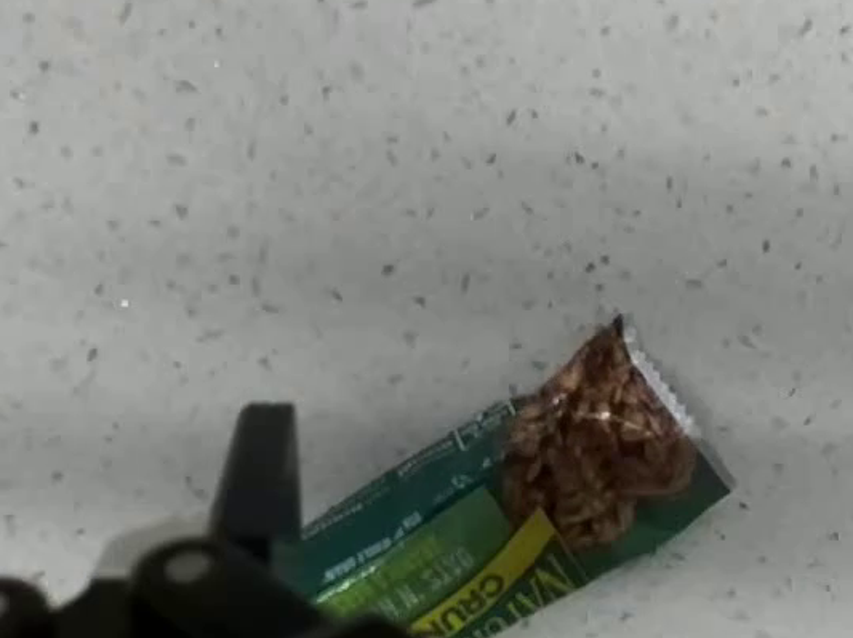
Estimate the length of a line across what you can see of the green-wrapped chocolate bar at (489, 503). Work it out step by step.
Physical span ≈ 4.0 cm
Edges: (444, 435), (553, 599)
Span in the image = √((553 - 444)² + (599 - 435)²) = 197 px
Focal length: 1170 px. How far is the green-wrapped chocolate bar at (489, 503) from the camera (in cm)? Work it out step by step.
Distance = focal length × physical span / span in the image = 1170 × 4.0 / 197 = 23.8 cm
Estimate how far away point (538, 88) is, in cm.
23.2
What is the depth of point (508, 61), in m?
0.230
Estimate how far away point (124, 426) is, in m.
0.242
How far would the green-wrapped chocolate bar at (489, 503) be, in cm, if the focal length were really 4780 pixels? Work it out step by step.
Distance = focal length × physical span / span in the image = 4780 × 4.0 / 197 = 97.1 cm
